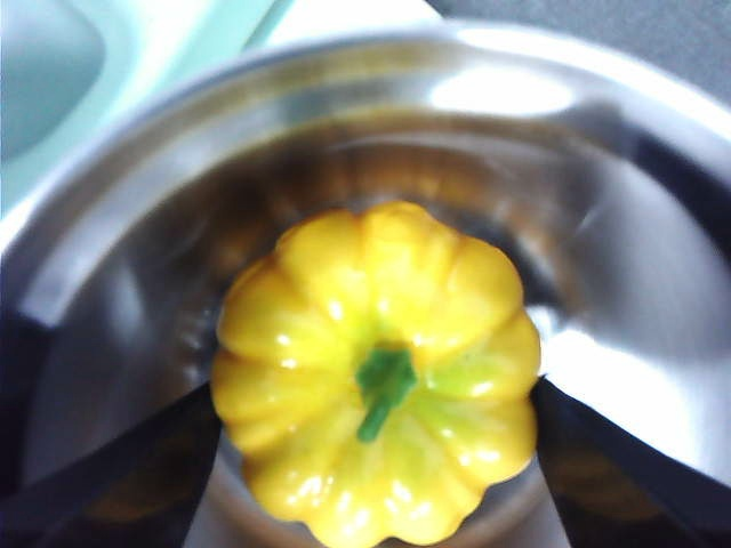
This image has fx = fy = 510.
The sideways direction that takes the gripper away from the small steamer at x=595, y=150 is left.
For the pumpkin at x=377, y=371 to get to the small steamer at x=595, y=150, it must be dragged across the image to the right.
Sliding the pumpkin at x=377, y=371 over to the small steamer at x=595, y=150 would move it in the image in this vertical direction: up.
